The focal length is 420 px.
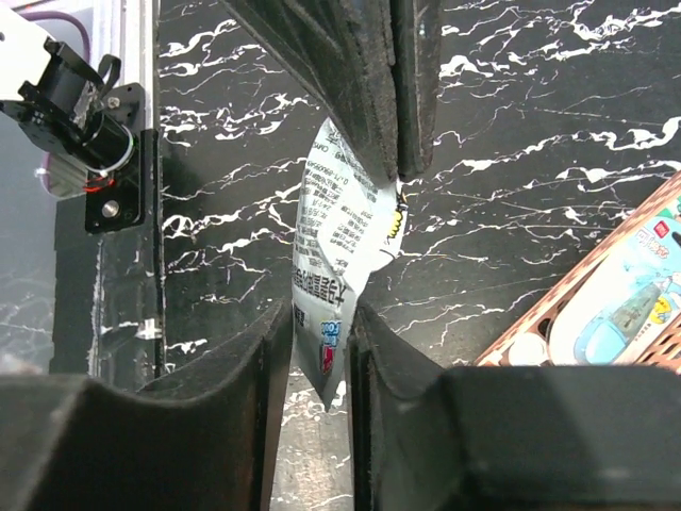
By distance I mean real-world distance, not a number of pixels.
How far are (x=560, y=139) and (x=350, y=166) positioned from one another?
0.371m

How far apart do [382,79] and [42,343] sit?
0.496m

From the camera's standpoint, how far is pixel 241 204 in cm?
45.2

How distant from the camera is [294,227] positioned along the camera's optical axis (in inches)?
17.04

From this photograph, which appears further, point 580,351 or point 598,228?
point 598,228

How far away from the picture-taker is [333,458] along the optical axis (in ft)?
1.178

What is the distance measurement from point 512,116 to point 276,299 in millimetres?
306

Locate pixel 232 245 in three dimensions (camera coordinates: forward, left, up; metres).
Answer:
(0.438, 0.114, 0.015)

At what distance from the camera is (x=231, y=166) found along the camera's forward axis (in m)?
0.469

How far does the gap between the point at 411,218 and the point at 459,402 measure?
385 mm

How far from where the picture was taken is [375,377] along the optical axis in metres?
0.080

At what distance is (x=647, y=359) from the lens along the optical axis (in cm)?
32.4

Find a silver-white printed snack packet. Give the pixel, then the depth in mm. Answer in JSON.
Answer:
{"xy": [335, 234], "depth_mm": 123}

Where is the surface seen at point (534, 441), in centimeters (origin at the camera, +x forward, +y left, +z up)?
(3.1, -1.4, -1.3)

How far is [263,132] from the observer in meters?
0.476

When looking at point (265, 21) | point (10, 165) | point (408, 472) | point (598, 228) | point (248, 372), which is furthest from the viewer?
point (10, 165)

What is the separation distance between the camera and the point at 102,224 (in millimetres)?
469

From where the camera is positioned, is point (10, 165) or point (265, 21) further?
point (10, 165)
